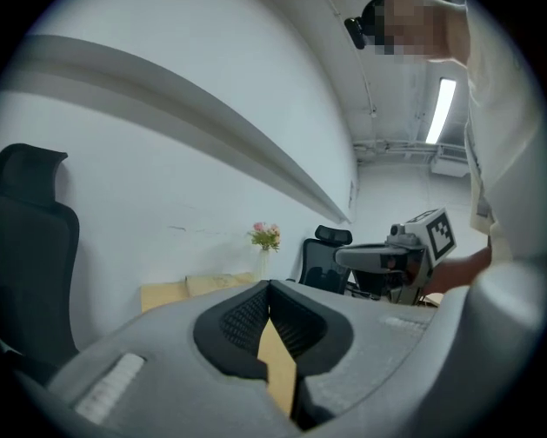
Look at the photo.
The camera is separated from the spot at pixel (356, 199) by 3087 mm.
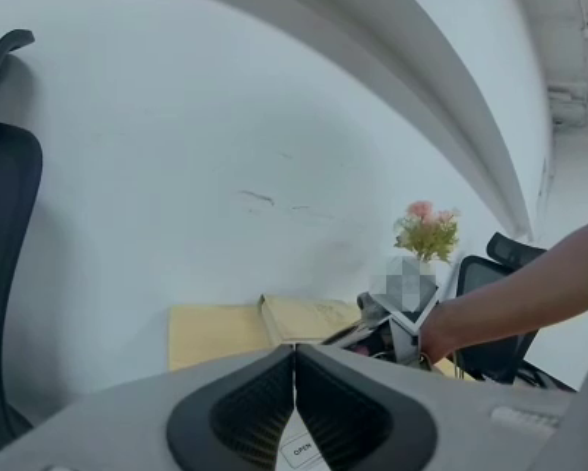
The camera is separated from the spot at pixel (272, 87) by 397 mm.
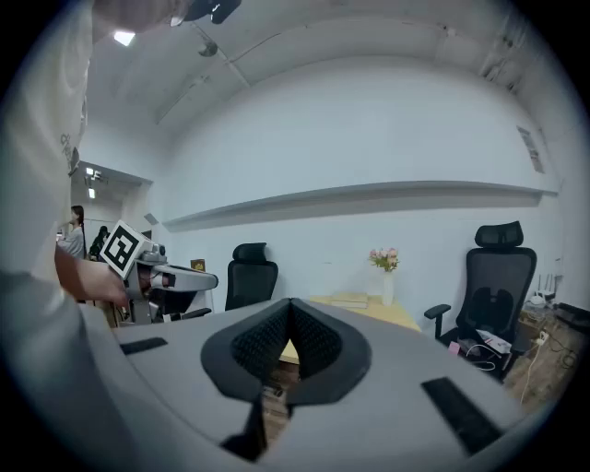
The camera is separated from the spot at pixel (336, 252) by 1011 mm.
